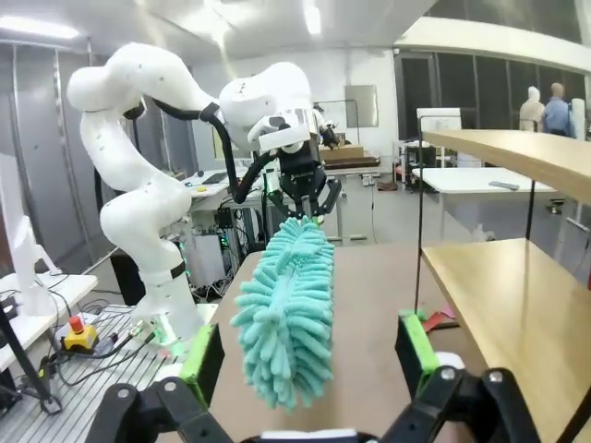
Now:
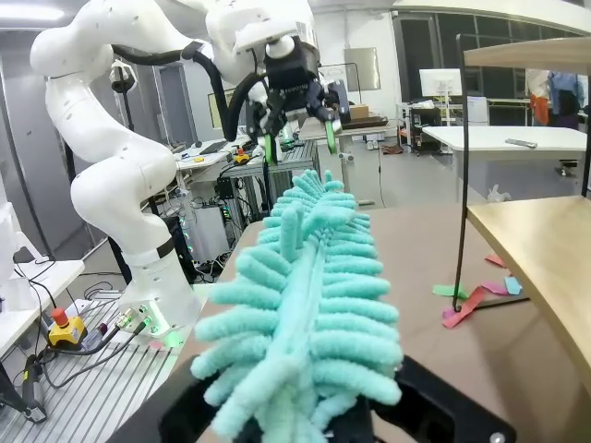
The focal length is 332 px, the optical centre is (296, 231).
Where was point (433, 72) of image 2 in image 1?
[430, 111]
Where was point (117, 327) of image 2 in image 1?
[130, 335]
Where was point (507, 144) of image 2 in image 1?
[490, 186]
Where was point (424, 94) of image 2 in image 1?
[420, 132]
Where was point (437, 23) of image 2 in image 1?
[436, 62]
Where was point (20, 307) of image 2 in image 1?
[38, 313]
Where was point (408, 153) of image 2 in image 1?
[402, 190]
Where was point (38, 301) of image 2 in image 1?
[55, 308]
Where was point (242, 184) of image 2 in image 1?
[240, 214]
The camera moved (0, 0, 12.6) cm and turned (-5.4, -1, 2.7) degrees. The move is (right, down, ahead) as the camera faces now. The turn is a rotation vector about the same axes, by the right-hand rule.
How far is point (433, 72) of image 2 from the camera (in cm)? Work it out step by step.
Match in image 1: (430, 111)
Lens distortion: too large to triangulate
Depth by eye ≈ 440.7 cm
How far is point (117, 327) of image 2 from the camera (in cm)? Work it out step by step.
Match in image 1: (130, 335)
Lens distortion: too large to triangulate
Depth by eye ≈ 63.1 cm
